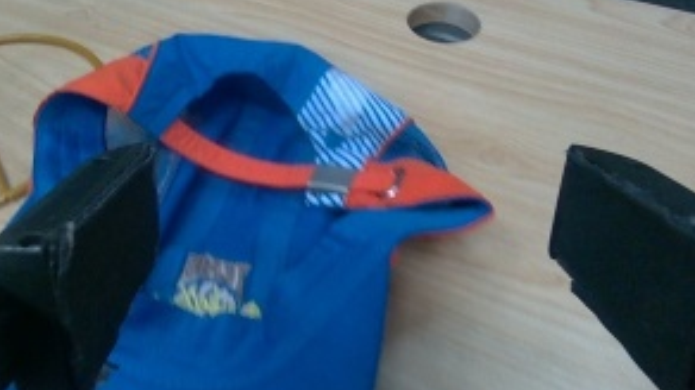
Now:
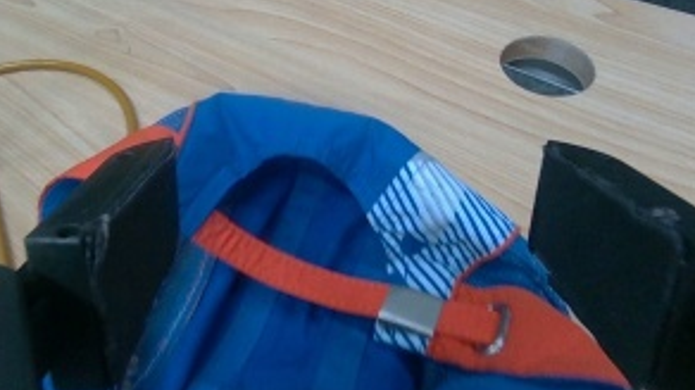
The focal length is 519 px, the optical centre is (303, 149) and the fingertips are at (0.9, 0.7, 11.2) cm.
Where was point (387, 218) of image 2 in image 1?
[312, 118]
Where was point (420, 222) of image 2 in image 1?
[337, 118]
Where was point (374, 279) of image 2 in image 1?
[306, 166]
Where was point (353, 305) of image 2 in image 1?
[289, 181]
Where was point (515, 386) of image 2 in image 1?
[405, 212]
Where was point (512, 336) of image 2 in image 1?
[405, 185]
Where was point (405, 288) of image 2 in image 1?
[328, 167]
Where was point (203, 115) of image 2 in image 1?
[165, 49]
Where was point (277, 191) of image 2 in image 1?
[230, 112]
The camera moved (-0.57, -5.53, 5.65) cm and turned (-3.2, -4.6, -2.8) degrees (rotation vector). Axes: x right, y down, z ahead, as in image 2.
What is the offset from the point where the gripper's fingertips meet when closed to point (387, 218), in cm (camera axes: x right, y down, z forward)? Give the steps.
In image 1: (312, 118)
Lens distortion: small
With the camera's turn undone = (312, 118) rotated by (3.2, 4.6, 2.8) degrees = (356, 90)
Parallax in y = 90 - 218 = -128 px
Pixels from centre = 90 - 149 = -59 px
Depth = (focal length · move down - pixels from centre · move ahead) / parallax = (519 · (-5.53) - (-59) · 5.65) / (-128) = (-2870.07 - (-333.35)) / (-128) = -2536.72 / (-128) = 19.8 cm
Right of the camera = (x - centre x) · depth / focal length = (387 - 303) · 19.8 / 519 = 3.2 cm
Down from the camera = (y - centre y) · depth / focal length = (218 - 149) · 19.8 / 519 = 2.6 cm
From the fingertips = (right, down, depth) - fingertips = (3.2, 2.6, 19.8) - (0.9, 0.7, 11.2) = (2.3, 1.9, 8.6) cm
Would closing now pinch that exact spot? no
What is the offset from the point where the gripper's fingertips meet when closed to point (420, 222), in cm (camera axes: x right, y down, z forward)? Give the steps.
In image 1: (337, 118)
Lens distortion: small
With the camera's turn undone = (337, 118) rotated by (3.2, 4.6, 2.8) degrees = (382, 91)
Parallax in y = 91 - 222 = -131 px
Pixels from centre = 91 - 149 = -58 px
Depth = (focal length · move down - pixels from centre · move ahead) / parallax = (519 · (-5.53) - (-58) · 5.65) / (-131) = (-2870.07 - (-327.7)) / (-131) = -2542.37 / (-131) = 19.4 cm
Right of the camera = (x - centre x) · depth / focal length = (420 - 303) · 19.4 / 519 = 4.4 cm
Down from the camera = (y - centre y) · depth / focal length = (222 - 149) · 19.4 / 519 = 2.7 cm
From the fingertips = (right, down, depth) - fingertips = (4.4, 2.7, 19.4) - (0.9, 0.7, 11.2) = (3.5, 2.0, 8.2) cm
Would closing now pinch that exact spot? no
